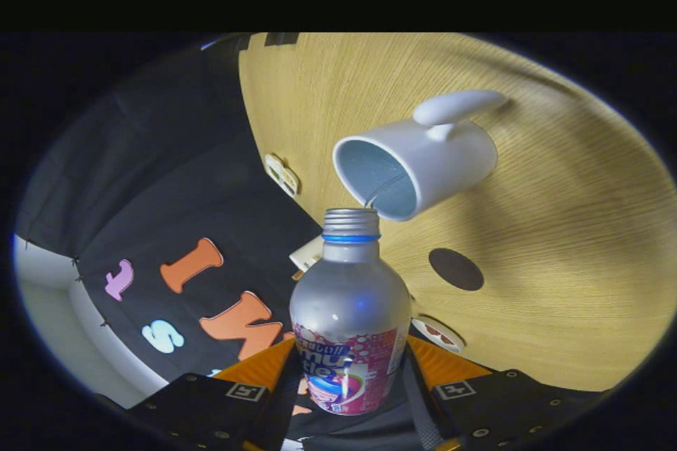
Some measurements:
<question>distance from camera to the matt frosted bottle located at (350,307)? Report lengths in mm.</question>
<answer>93mm</answer>
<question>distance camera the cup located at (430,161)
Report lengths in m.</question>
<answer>0.109m</answer>
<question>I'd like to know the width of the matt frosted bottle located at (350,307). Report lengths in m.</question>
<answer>0.058m</answer>
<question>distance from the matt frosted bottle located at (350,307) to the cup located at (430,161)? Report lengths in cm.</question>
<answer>9.5cm</answer>
